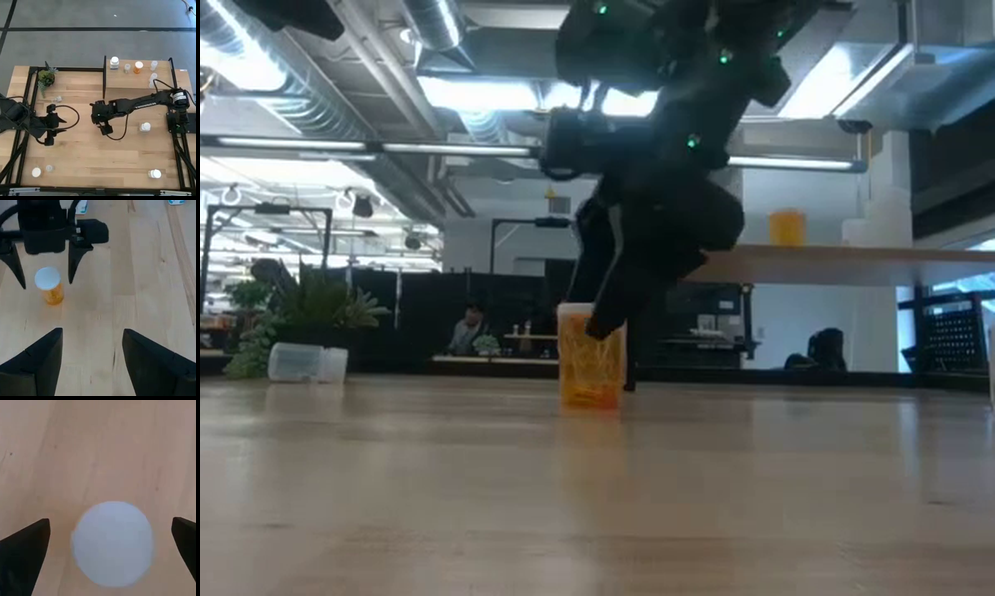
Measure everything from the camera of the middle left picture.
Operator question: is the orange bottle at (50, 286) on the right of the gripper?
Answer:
no
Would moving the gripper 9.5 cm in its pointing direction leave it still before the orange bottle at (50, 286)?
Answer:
yes
